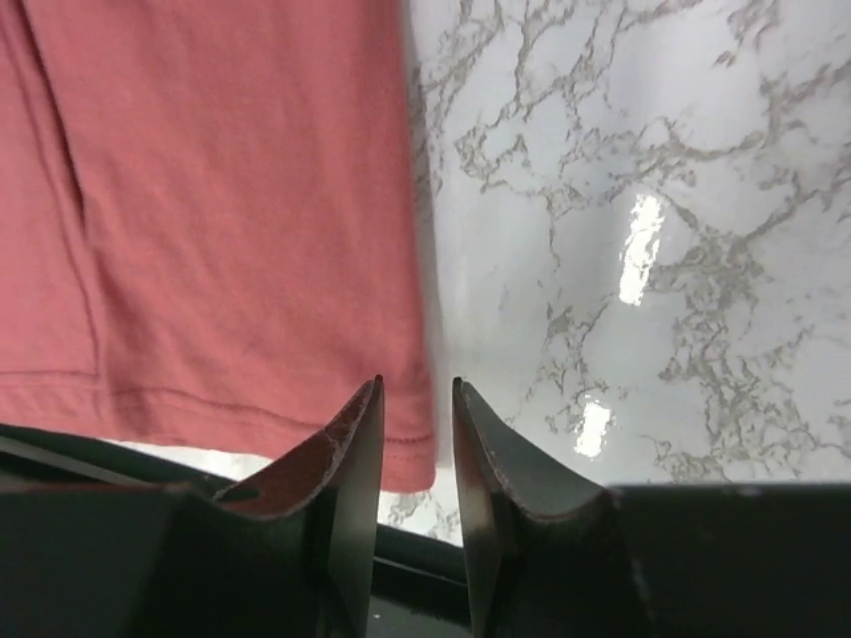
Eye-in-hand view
the cloth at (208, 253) side relative to gripper (left/right): left
end effector approach offset of the cloth (inches): 2.1
